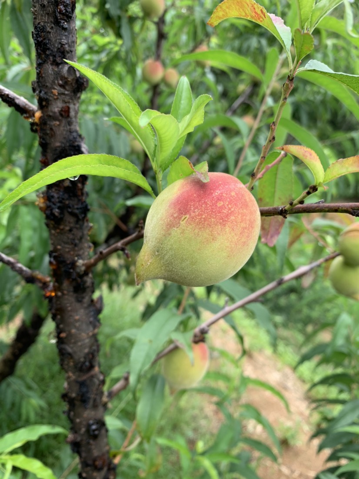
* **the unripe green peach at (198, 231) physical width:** 4.4 cm
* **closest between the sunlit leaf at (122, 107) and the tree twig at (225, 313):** The sunlit leaf
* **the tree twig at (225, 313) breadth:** 0.5 cm
